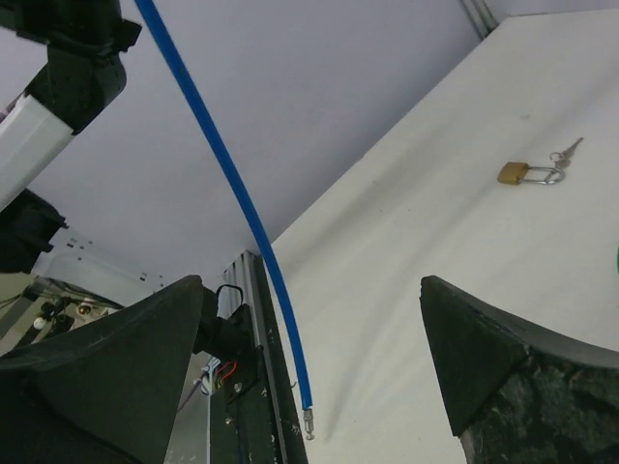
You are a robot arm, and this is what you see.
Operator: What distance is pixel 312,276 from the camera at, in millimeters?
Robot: About 655 mm.
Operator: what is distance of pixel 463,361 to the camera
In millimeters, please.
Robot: About 106 mm.
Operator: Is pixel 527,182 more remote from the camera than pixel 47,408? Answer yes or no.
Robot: Yes.
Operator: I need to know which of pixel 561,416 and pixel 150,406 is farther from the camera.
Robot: Pixel 150,406.
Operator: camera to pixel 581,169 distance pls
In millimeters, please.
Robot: About 418 mm.
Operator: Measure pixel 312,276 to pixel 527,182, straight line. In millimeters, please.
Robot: About 355 mm.
